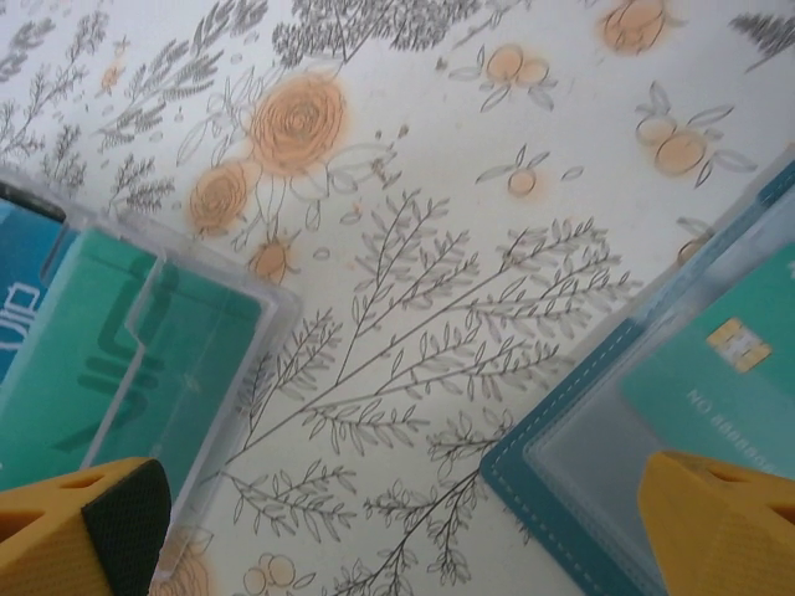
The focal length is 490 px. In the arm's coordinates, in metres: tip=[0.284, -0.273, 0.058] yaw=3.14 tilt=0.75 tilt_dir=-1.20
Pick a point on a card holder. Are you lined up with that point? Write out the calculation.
Card holder: pixel (567, 468)
Spot straight below the gripper: (460, 460)
Gap right in the image ≈ 0.029 m
Gap up in the image ≈ -0.001 m
Image right, in the arm's axes = (cos(yaw), sin(yaw)) = (cos(3.14), sin(3.14)) = (-1.000, 0.002)
Image up, in the arm's axes = (-sin(yaw), cos(yaw)) = (-0.002, -1.000)
Move = gap right · image right + gap up · image up = 0.029 · (-1.000, 0.002) + (-0.001) · (-0.002, -1.000) = (-0.029, 0.001) m
Target = tip + move = (0.284, -0.273) + (-0.029, 0.001) = (0.255, -0.272) m
Distance to move = √((-0.029)² + 0.001²) = 0.029 m
Lined up (within 0.02 m)? 0.029 ≥ 0.02, so no
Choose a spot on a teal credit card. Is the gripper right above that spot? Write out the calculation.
Teal credit card: pixel (713, 391)
Spot straight below the gripper: (460, 460)
Gap right in the image ≈ 0.064 m
Gap up in the image ≈ 0.017 m
Image right, in the arm's axes = (cos(yaw), sin(yaw)) = (cos(3.14), sin(3.14)) = (-1.000, 0.002)
Image up, in the arm's axes = (-sin(yaw), cos(yaw)) = (-0.002, -1.000)
Move = gap right · image right + gap up · image up = 0.064 · (-1.000, 0.002) + 0.017 · (-0.002, -1.000) = (-0.064, -0.017) m
Target = tip + move = (0.284, -0.273) + (-0.064, -0.017) = (0.220, -0.290) m
Distance to move = √((-0.064)² + (-0.017)²) = 0.066 m
Lined up (within 0.02 m)? 0.066 ≥ 0.02, so no
